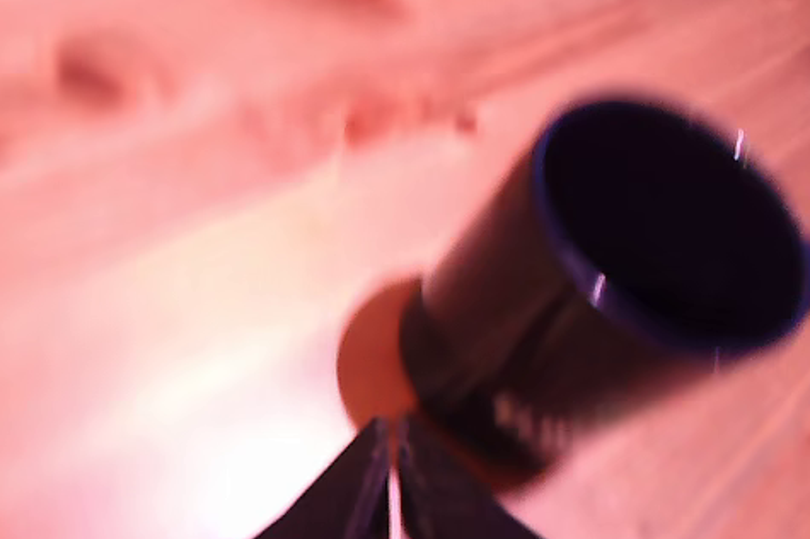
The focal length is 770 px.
- How wide is the navy coffee mug, so I know how far to open the claw?
- 69 millimetres.
- Report the longest visible dimension of the navy coffee mug.
- 118 millimetres.
